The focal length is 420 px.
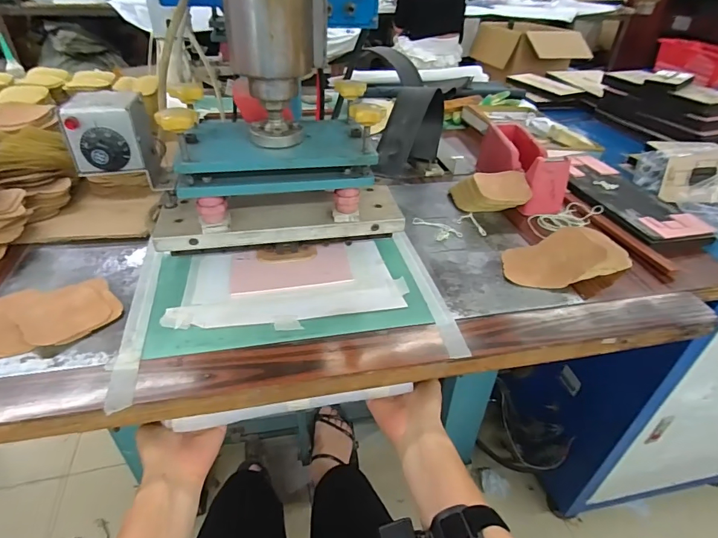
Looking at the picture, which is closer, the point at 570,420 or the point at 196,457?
the point at 196,457

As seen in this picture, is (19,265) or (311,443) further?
(311,443)

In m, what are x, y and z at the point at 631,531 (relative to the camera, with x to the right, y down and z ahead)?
(0.675, 0.653, 1.072)

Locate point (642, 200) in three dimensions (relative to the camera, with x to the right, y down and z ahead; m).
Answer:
(0.457, -0.110, 0.689)

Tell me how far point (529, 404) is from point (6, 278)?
41.20 inches

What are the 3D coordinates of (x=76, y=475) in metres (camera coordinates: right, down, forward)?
(-0.702, 0.514, 1.048)

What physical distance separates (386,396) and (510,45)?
2264 mm

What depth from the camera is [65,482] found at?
103.4 cm

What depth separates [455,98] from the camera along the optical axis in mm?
1063

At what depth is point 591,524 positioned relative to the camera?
3.491 ft

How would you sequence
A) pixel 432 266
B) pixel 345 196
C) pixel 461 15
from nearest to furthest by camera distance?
pixel 345 196
pixel 432 266
pixel 461 15

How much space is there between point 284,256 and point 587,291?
398 mm

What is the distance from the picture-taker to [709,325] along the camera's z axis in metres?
0.52

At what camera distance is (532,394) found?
1.03 metres

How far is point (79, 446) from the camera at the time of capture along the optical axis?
45.15 inches

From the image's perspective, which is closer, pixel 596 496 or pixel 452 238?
pixel 452 238

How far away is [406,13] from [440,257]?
6.954 ft

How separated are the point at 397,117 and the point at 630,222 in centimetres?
39.3

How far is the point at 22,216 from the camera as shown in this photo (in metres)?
0.55

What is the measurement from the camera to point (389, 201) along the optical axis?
564 millimetres

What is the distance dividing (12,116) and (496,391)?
3.925 feet

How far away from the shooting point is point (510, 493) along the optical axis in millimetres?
1108

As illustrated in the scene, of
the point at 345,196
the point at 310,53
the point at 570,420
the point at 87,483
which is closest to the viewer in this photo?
the point at 310,53
